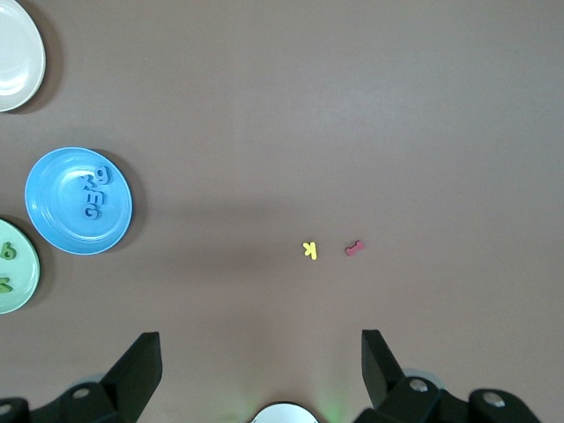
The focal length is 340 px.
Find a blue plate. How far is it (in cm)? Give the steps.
Pixel: (53, 189)
Edges: (25, 201), (132, 201)
Span in pixels = 132 - 25 = 107 px
Actual span: about 19.5 cm
Depth = focal length * actual span / span in pixels = 340 * 19.5 / 107 = 62.0 cm
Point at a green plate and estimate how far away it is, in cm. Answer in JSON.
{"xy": [16, 274], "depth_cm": 66.1}
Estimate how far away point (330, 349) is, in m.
0.676
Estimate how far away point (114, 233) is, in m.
0.630
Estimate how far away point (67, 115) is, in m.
0.610
